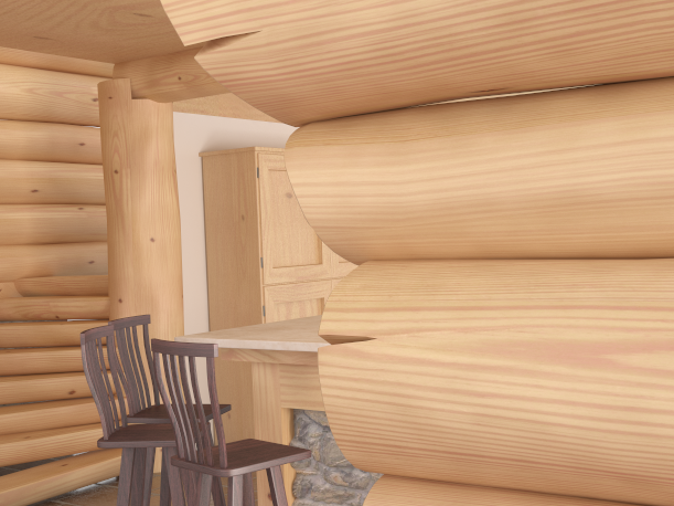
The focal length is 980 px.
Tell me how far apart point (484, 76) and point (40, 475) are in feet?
17.7

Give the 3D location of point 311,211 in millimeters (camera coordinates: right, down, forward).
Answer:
(-55, -90, 2136)

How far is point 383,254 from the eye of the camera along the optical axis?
2.11 m

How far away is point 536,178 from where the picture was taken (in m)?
1.82

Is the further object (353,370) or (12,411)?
(12,411)

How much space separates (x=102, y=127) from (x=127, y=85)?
1.29 feet

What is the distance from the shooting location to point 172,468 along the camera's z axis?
4.21 m

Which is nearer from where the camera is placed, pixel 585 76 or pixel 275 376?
pixel 585 76

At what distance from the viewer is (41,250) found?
811 cm

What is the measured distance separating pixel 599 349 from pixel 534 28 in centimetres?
57

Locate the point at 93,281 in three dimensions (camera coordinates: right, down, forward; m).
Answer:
(-1.89, 0.22, 7.60)

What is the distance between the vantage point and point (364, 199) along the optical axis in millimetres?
2051

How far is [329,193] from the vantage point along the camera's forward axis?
6.90ft

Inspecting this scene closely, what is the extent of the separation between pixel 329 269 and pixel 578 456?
6.65 metres

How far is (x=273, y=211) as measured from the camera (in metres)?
7.80

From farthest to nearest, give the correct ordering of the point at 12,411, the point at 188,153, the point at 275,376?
1. the point at 188,153
2. the point at 12,411
3. the point at 275,376

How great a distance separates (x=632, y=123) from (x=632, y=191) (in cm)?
13

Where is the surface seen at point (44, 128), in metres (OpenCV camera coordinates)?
(-2.45, -1.04, 8.20)

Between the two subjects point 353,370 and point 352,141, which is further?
point 352,141

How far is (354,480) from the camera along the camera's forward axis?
4.13 meters

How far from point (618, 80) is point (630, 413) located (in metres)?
0.63

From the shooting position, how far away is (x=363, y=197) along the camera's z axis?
2.05 metres

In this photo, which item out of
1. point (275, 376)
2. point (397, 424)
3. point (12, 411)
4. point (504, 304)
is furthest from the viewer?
point (12, 411)
